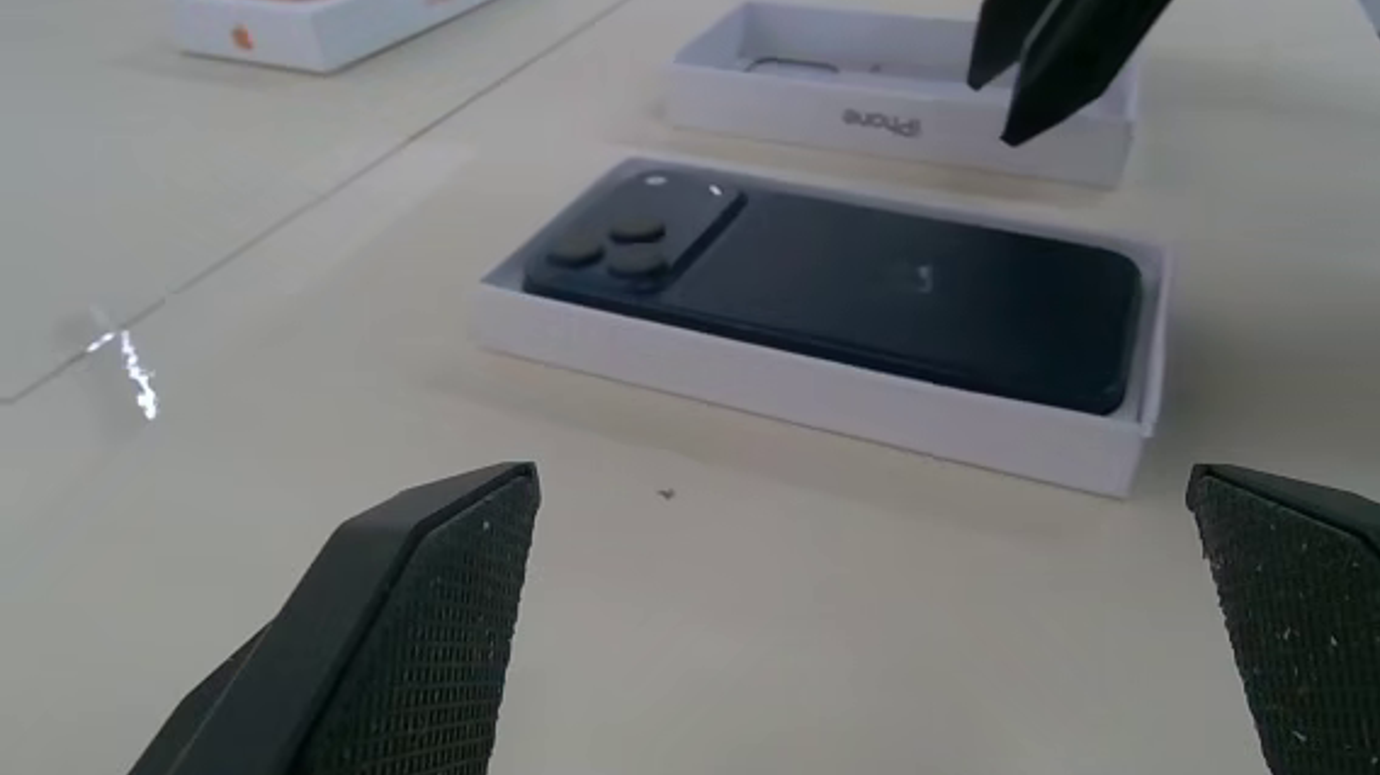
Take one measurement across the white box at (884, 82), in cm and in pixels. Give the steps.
True span ~ 18.1 cm
Endpoints: (678, 54), (1135, 118)
Span in pixels = sqrt((1135 - 678)**2 + (118 - 54)**2) = 461 px
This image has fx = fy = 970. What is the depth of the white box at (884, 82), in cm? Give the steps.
Distance = focal length * true span / span in pixels = 970 * 18.1 / 461 = 38.1 cm
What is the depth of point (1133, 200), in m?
0.332
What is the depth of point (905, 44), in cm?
43.3
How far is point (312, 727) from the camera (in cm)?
5.8
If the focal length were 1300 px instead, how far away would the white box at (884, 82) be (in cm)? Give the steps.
Distance = focal length * true span / span in pixels = 1300 * 18.1 / 461 = 51.0 cm
